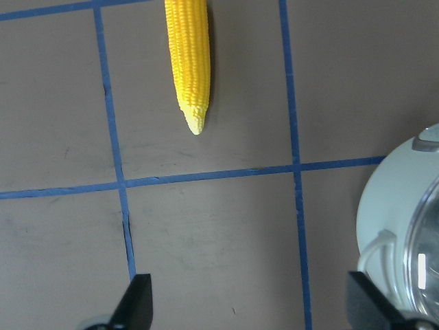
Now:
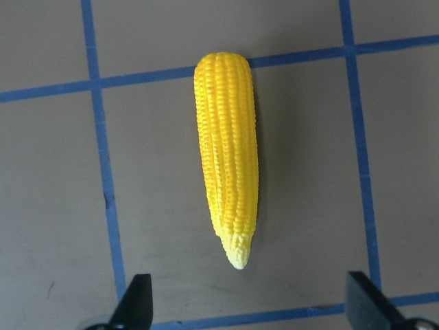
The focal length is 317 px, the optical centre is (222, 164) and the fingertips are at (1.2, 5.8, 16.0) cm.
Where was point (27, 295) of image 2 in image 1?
[50, 157]
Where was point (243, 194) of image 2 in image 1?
[197, 77]
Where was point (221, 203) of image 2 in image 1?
[182, 83]
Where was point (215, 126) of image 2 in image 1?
[178, 27]
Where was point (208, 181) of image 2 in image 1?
[174, 69]
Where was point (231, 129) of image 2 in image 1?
[188, 29]
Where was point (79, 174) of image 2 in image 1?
[86, 71]
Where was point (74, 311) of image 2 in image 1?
[83, 168]
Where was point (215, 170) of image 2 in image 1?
[178, 59]
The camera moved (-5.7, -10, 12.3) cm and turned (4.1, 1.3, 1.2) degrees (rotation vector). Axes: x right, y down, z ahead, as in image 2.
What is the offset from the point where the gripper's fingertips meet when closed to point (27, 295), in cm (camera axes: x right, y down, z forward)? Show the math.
In image 1: (50, 157)
Lens distortion: small
With the camera's turn undone = (50, 157) rotated by (-4.1, -1.3, -1.2) degrees = (40, 183)
Shift in y = 183 - 295 = -112 px
Pixels from centre = 183 - 164 = 19 px
Depth = (focal length * move down - pixels from centre * move ahead) / shift = (317 * (-10) - 19 * 12.3) / (-112) = (-3170 - 233.7) / (-112) = -3403.7 / (-112) = 30.4 cm
Right of the camera = (x - centre x) * depth / focal length = (27 - 222) * 30.4 / 317 = -18.7 cm
Down from the camera = (y - centre y) * depth / focal length = (295 - 164) * 30.4 / 317 = 12.6 cm
From the fingertips = (right, down, depth) - fingertips = (-18.7, 12.6, 30.4) - (1.2, 5.8, 16.0) = (-19.9, 6.8, 14.4) cm
Between the fingers? no
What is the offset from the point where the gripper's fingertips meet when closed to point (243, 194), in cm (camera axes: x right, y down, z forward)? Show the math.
In image 1: (197, 77)
Lens distortion: small
With the camera's turn undone = (197, 77) rotated by (-4.1, -1.3, -1.2) degrees = (189, 101)
Shift in y = 101 - 194 = -93 px
Pixels from centre = 101 - 164 = -63 px
Depth = (focal length * move down - pixels from centre * move ahead) / shift = (317 * (-10) - (-63) * 12.3) / (-93) = (-3170 - (-774.9)) / (-93) = -2395.1 / (-93) = 25.8 cm
Right of the camera = (x - centre x) * depth / focal length = (243 - 222) * 25.8 / 317 = 1.7 cm
Down from the camera = (y - centre y) * depth / focal length = (194 - 164) * 25.8 / 317 = 2.4 cm
From the fingertips = (right, down, depth) - fingertips = (1.7, 2.4, 25.8) - (1.2, 5.8, 16.0) = (0.5, -3.4, 9.8) cm
Between the fingers? no
